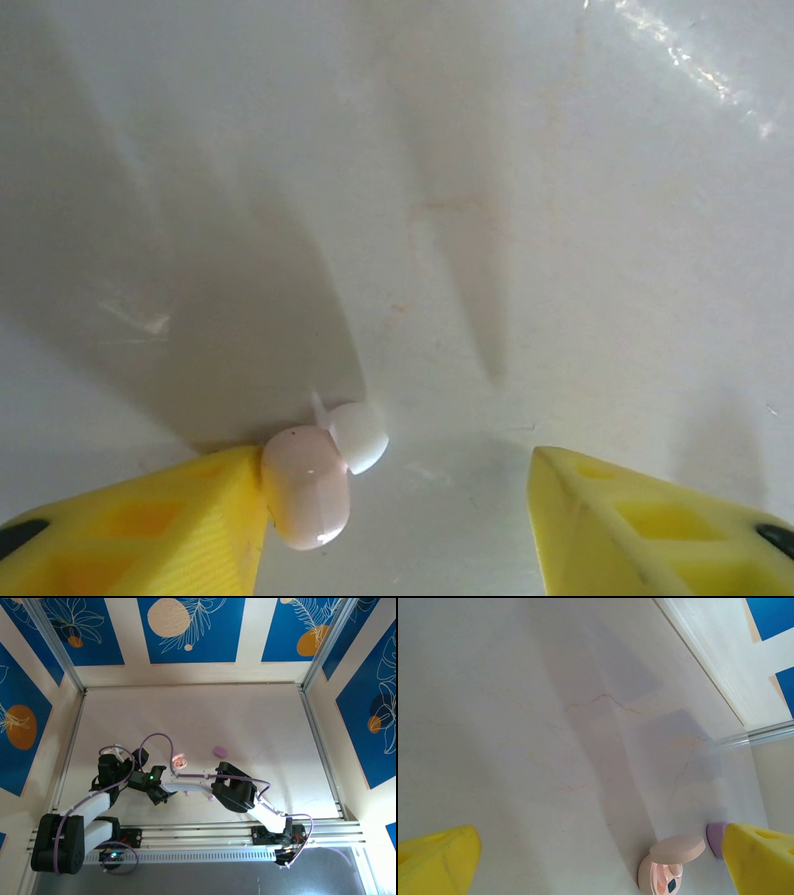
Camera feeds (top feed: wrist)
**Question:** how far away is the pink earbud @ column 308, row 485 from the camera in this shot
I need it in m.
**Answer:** 0.086 m

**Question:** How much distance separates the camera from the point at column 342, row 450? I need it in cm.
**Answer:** 9.4 cm

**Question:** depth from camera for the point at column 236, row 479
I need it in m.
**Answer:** 0.078 m

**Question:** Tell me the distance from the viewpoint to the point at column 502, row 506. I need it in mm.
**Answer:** 102 mm

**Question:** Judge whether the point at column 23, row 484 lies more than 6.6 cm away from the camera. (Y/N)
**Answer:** Y

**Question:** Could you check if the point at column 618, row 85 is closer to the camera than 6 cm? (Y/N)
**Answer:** N

